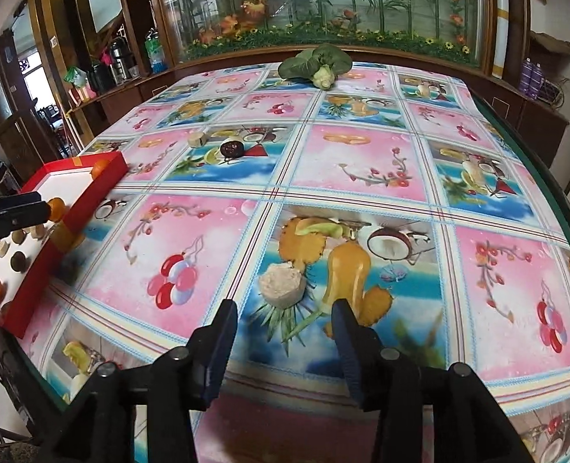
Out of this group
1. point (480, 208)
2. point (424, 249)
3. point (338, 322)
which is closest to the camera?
point (338, 322)

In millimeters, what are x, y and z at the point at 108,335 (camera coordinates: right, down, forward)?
(-124, 71, 135)

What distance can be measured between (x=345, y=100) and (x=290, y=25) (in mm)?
1086

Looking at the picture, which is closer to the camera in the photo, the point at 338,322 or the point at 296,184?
the point at 338,322

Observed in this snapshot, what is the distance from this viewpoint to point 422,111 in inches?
13.10

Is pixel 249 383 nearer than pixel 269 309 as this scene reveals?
Yes

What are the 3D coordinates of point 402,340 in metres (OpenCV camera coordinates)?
(0.066, 0.060, 0.121)

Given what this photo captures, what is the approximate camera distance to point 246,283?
0.158 m

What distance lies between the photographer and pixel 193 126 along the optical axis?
1.129 feet

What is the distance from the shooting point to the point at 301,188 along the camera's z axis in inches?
8.53

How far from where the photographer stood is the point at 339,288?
149mm

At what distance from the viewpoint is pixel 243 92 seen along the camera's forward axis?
442 millimetres

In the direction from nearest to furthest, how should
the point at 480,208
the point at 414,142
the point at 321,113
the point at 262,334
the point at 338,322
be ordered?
the point at 338,322 → the point at 262,334 → the point at 480,208 → the point at 414,142 → the point at 321,113

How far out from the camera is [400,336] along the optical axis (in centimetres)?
12.3

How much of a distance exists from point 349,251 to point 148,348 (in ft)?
0.481

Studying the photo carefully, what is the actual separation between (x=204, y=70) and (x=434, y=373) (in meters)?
1.571

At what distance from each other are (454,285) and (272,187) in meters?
0.166

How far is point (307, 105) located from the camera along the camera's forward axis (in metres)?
0.353

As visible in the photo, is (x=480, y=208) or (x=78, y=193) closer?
(x=480, y=208)

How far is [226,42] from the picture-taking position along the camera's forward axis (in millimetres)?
1087

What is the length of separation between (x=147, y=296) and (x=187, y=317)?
39 mm

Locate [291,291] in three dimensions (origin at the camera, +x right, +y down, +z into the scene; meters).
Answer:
(0.004, 0.032, 0.133)

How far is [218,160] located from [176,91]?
0.436 m
